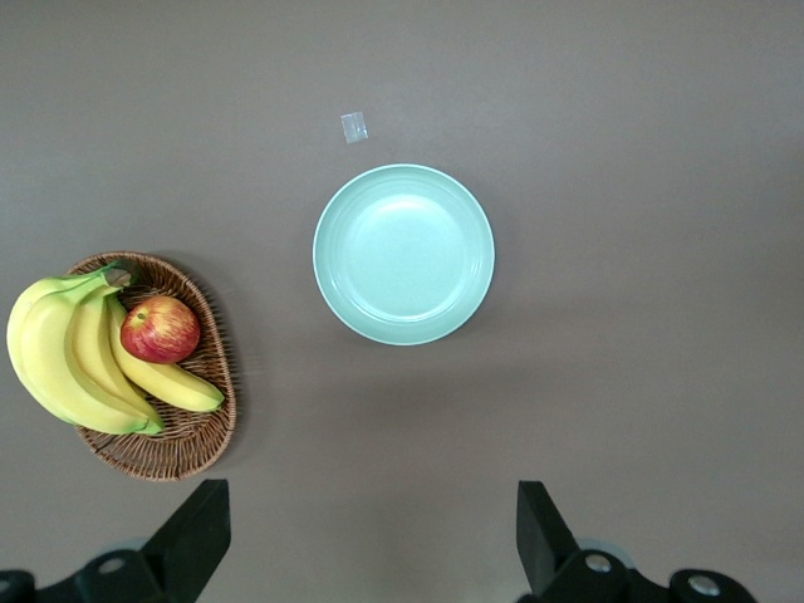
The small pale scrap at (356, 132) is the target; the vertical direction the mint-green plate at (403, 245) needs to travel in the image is up.
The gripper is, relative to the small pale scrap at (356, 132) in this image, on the right.
